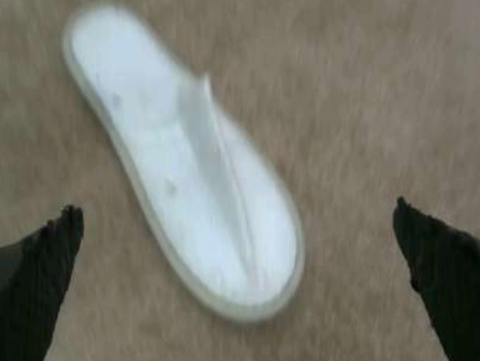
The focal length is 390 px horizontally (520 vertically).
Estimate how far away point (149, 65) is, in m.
0.339
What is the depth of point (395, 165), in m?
0.373
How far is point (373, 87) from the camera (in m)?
0.409
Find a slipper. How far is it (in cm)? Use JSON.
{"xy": [216, 202], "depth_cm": 29.4}
